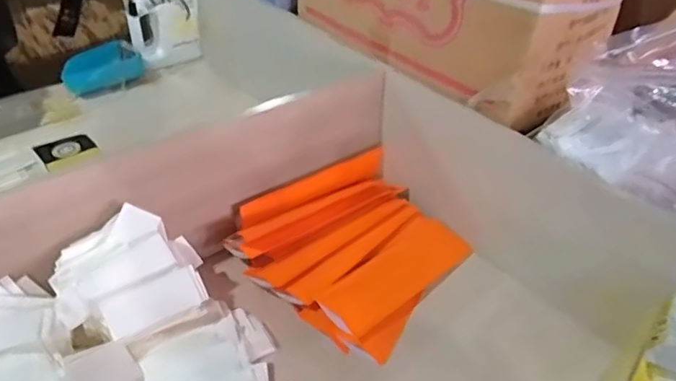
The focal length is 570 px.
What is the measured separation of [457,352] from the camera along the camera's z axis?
28.09 inches

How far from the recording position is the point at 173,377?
1.966 feet

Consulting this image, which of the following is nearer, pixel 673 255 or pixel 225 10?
pixel 673 255

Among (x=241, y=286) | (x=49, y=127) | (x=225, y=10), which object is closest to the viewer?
(x=241, y=286)

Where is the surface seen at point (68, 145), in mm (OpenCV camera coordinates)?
(-415, -68, 886)

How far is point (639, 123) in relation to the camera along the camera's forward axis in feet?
2.28

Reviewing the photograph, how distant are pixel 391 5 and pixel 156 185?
0.42 meters

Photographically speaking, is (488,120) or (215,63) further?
(215,63)

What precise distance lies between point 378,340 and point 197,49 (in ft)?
2.53

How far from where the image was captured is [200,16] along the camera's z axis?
1185mm

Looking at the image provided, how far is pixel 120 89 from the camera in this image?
44.46 inches

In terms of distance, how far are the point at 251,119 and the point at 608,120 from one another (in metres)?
0.48

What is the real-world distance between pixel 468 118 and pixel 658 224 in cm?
27.9

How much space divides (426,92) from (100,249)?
0.48 meters

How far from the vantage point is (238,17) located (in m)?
1.12

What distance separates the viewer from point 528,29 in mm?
707

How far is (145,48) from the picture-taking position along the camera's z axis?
1.20 metres

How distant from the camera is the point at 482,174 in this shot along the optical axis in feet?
2.75

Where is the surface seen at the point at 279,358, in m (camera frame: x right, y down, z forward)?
(-0.073, 0.209, 0.694)

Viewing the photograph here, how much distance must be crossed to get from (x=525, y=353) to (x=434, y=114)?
0.36 meters

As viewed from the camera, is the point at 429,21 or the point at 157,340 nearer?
the point at 157,340

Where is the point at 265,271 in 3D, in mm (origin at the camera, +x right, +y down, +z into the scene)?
(-97, 109, 757)

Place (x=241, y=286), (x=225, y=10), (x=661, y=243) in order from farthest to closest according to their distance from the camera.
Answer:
(x=225, y=10), (x=241, y=286), (x=661, y=243)
